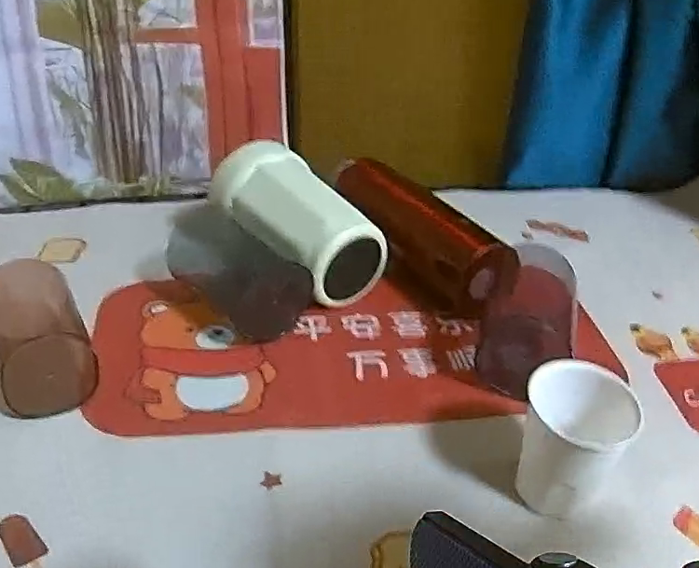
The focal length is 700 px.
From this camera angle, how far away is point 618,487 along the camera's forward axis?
0.38 metres

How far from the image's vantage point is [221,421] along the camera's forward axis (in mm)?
405

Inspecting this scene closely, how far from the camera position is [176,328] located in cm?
48.0

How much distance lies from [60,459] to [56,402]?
41 mm

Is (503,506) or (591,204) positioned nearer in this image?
(503,506)

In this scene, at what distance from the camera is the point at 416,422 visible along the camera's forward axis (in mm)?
418

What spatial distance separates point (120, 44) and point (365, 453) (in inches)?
22.84

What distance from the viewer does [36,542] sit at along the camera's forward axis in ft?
1.03

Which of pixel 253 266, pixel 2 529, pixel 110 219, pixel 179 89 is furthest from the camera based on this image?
pixel 179 89

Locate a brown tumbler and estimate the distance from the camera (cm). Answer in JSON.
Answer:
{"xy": [35, 339], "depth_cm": 36.8}

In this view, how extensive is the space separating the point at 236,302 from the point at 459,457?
0.558 ft

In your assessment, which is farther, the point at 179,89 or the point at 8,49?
the point at 179,89

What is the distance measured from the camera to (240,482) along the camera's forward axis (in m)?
0.36

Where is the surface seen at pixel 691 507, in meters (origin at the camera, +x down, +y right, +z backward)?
(0.124, 0.213, -0.369)

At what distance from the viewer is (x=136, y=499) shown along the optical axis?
347 mm

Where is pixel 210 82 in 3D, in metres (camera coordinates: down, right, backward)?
(-0.245, -0.159, -0.806)

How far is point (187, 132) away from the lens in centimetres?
82.6

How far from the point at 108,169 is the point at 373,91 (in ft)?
1.10
